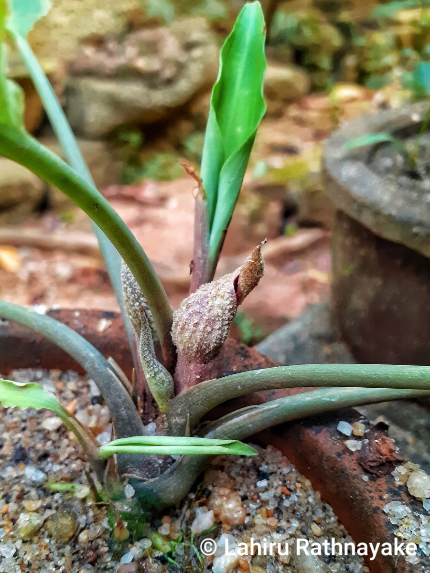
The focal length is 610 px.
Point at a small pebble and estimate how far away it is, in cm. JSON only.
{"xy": [227, 506], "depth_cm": 19.3}
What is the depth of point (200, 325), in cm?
17.9
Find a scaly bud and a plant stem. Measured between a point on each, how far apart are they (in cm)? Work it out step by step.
Scaly bud: pixel (213, 312), depth ≈ 17.8 cm
Plant stem: pixel (80, 167), depth ≈ 21.2 cm
Offset across the image ≈ 6.7 cm
Depth offset = 21.2 − 17.8 = 3.4 cm
Distance = √(offset across the image² + depth offset²) = √(6.7² + 3.4²) = 7.5 cm
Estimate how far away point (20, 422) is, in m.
0.220
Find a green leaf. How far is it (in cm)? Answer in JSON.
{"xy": [175, 446], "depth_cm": 16.4}
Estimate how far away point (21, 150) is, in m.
0.130
